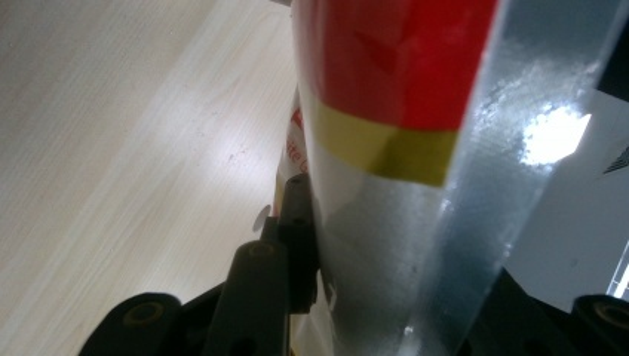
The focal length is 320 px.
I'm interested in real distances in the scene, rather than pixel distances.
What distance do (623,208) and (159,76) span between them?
2969 mm

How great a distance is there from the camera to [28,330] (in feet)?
0.666

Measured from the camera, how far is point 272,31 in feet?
0.951

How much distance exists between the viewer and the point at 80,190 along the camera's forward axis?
18.7 centimetres

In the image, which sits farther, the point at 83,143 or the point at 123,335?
the point at 83,143

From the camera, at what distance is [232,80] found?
0.271 metres

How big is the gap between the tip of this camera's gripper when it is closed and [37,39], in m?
0.141

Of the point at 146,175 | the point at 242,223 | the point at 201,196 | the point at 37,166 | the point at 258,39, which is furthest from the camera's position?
the point at 242,223

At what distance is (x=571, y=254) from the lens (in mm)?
2106

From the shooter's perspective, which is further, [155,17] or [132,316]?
[155,17]

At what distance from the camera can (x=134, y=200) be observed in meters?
0.233

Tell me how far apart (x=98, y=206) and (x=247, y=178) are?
0.662 ft

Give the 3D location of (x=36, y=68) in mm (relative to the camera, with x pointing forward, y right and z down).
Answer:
(137, -118, -47)

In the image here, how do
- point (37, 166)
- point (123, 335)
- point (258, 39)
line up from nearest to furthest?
point (123, 335)
point (37, 166)
point (258, 39)

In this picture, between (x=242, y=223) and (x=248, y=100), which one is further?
(x=242, y=223)

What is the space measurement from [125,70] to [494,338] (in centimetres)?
20.0

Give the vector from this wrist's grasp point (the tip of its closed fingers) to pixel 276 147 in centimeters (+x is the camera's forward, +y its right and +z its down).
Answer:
(32.3, -5.8, -5.1)

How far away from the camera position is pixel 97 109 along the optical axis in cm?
17.1

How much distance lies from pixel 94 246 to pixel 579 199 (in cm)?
287.9

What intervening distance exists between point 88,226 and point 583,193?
2927mm

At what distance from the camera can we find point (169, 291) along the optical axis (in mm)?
356

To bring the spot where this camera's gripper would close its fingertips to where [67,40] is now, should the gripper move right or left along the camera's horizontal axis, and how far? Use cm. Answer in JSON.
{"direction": "left", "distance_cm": 11.9}

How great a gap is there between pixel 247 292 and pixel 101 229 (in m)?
0.202

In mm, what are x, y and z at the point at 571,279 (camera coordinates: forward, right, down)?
(2044, 1657, 644)

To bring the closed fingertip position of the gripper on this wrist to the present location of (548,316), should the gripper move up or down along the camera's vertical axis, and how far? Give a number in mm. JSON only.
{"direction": "down", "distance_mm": 20}

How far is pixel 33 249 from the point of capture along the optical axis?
0.582 feet

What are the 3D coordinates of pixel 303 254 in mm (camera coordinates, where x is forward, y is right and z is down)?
(83, -3, 19)
